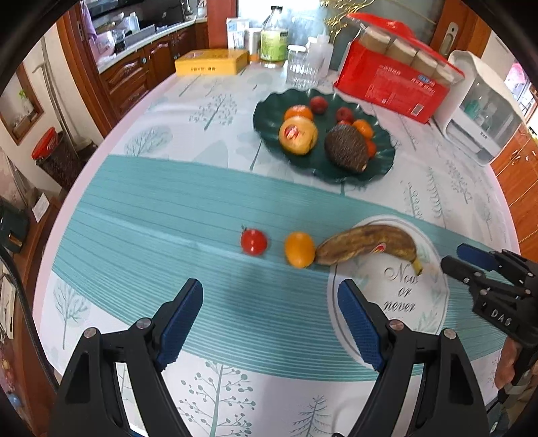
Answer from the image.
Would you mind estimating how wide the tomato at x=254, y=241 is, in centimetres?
About 2.9 cm.

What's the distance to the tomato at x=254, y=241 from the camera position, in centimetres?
About 20.5 cm.

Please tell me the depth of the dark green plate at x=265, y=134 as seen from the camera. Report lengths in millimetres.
About 276 mm.

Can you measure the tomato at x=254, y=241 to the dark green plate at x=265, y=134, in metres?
About 0.165 m.

